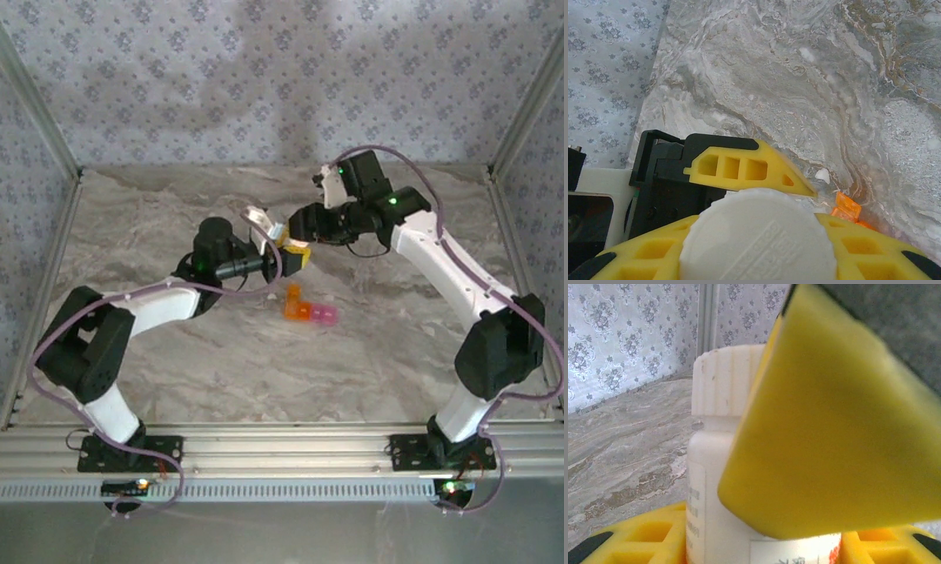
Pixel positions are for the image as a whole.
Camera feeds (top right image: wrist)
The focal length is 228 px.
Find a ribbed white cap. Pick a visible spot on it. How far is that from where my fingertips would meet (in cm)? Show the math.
Where the fingertips would meet: at (758, 226), depth ≈ 9.3 cm
Ribbed white cap: at (760, 239), depth ≈ 5.7 cm
Forward = object depth - fingertip depth = 5.7 - 9.3 = -3.6 cm
Right of the fingertips ≈ 0.0 cm
Down from the fingertips ≈ -1.0 cm
Straight-line distance = sqrt(forward^2 + right^2 + down^2) = sqrt((-3.6)^2 + 0.0^2 + (-1.0)^2) = 3.7 cm
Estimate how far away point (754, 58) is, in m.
0.400
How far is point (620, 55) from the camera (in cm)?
59.4
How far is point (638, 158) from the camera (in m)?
0.133
